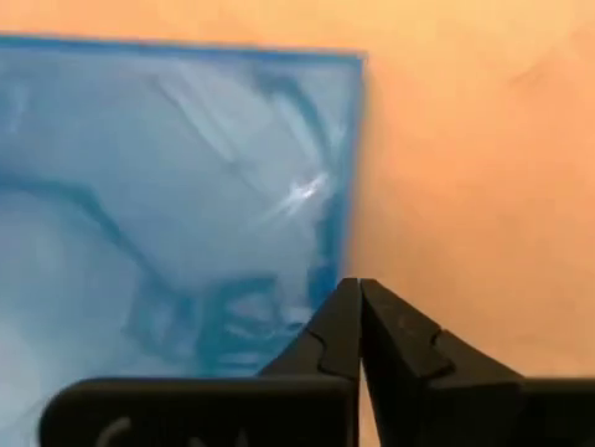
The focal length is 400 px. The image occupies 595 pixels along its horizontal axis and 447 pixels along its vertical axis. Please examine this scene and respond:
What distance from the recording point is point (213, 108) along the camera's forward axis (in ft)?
0.463

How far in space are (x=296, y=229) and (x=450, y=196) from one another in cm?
5.0

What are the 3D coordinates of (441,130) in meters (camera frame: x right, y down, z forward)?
(0.046, -0.029, 0.126)

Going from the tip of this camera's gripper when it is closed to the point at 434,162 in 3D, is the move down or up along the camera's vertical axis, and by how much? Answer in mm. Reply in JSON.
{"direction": "up", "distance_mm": 39}

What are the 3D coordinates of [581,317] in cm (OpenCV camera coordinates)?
(8.5, 2.8, 11.5)

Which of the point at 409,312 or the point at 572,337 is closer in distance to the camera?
the point at 409,312

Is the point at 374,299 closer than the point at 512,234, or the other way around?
the point at 374,299

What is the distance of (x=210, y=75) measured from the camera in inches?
5.60

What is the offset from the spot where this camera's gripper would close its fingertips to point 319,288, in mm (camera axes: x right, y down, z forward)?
(-9, 2, 23)

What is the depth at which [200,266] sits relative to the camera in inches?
5.47

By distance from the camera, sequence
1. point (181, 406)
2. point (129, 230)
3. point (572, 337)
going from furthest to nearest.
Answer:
1. point (129, 230)
2. point (572, 337)
3. point (181, 406)

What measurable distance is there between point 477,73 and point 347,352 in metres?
0.103

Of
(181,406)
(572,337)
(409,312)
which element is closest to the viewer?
(181,406)

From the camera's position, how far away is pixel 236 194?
5.44 inches

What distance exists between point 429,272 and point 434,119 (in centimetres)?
4.9

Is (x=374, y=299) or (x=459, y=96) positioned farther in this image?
(x=459, y=96)

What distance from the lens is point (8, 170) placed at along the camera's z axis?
6.04 inches

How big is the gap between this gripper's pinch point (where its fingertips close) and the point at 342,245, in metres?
0.026

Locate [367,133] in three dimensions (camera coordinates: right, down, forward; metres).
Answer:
(0.023, -0.029, 0.130)

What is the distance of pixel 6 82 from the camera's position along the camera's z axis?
156mm

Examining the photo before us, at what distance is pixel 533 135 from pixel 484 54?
30 millimetres

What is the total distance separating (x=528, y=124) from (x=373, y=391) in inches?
3.70

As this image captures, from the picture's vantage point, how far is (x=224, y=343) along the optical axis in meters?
0.136

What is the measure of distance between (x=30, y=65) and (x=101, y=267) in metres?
0.081

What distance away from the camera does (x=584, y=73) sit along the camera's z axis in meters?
0.119

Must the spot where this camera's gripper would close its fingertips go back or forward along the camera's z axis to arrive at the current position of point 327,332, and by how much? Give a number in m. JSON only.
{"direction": "back", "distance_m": 0.036}

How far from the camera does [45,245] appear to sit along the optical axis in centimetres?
14.9
